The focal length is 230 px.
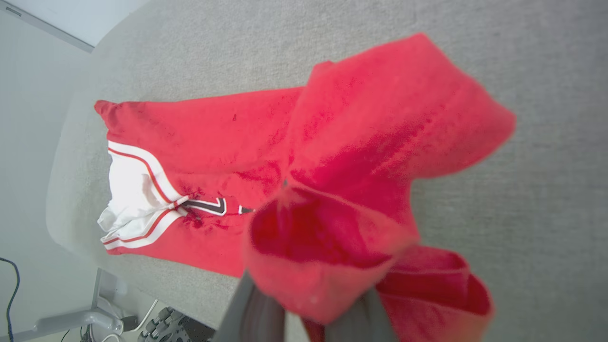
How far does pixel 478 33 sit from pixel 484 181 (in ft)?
0.30

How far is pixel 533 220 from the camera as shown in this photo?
0.377ft

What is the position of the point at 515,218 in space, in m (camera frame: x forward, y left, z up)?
(0.118, -0.113, -0.027)

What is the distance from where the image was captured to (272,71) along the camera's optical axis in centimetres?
20.9

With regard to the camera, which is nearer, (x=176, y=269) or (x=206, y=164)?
(x=206, y=164)

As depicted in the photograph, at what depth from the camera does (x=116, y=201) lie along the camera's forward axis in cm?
25.6

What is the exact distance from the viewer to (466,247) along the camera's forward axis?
127 mm

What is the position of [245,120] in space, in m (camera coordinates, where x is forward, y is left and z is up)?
(0.193, 0.047, 0.040)

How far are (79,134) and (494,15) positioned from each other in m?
0.61

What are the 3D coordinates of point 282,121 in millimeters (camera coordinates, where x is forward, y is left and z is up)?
(176, 15, 36)

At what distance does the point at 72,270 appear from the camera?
771 millimetres

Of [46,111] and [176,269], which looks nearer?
[176,269]

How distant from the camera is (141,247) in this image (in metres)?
0.26

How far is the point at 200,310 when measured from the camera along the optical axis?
219 millimetres

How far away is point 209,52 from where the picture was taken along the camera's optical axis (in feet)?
0.86

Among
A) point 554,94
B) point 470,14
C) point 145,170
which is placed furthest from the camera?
point 145,170

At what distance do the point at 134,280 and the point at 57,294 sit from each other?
821 mm

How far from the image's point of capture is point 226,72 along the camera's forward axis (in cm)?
23.9

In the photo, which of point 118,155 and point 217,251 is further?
point 118,155

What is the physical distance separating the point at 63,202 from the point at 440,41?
610 millimetres

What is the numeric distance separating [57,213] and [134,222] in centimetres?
34.2

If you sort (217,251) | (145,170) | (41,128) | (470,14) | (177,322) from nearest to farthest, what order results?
(470,14)
(217,251)
(145,170)
(177,322)
(41,128)

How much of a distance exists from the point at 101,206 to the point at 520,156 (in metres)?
0.47
